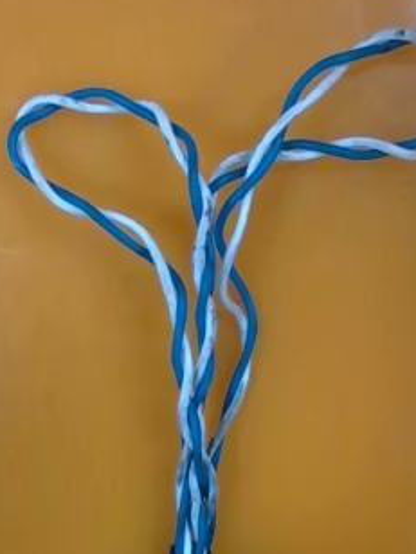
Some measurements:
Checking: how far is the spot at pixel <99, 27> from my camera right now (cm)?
8.7 cm

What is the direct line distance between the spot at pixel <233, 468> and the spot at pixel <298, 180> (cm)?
3.8 cm

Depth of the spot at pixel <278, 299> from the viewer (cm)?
9.0 cm

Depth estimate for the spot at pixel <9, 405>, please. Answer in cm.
9.0 cm

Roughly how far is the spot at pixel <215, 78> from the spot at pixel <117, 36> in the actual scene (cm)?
1.2 cm

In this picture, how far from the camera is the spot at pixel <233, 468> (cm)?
9.2 cm

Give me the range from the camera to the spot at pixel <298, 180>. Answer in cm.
8.8 cm

